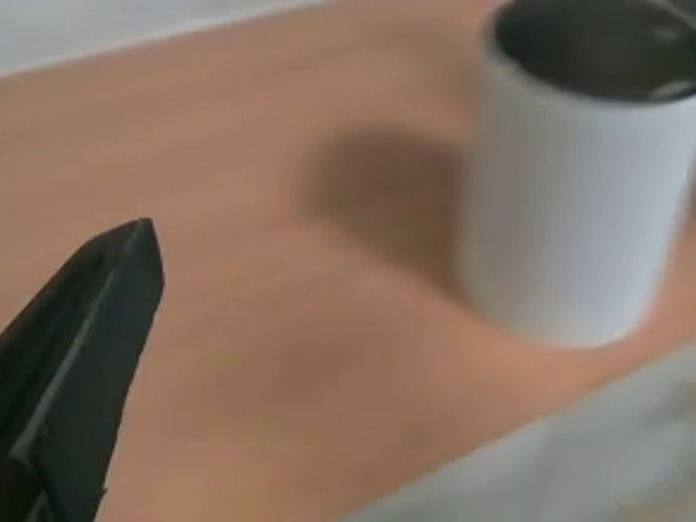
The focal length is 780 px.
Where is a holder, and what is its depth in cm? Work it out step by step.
Position in the image: (577, 197)
Edge pixels: (474, 151), (695, 182)
Size in pixels = sqrt((695 - 474)^2 + (182 - 151)^2) = 223 px
True size ≈ 14.3 cm
Depth = focal length * true size / size in pixels = 780 * 14.3 / 223 = 50.0 cm
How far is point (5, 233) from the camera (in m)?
0.63
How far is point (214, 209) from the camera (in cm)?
65.9
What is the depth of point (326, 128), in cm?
74.9
